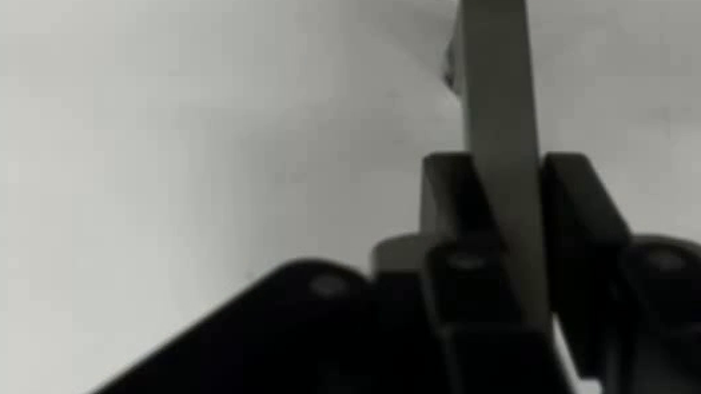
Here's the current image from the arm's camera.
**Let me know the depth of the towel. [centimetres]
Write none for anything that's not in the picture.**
none

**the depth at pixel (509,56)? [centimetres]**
It's about 17.4 cm away.

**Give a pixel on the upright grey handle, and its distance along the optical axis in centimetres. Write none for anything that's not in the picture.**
(496,60), 17.4 cm

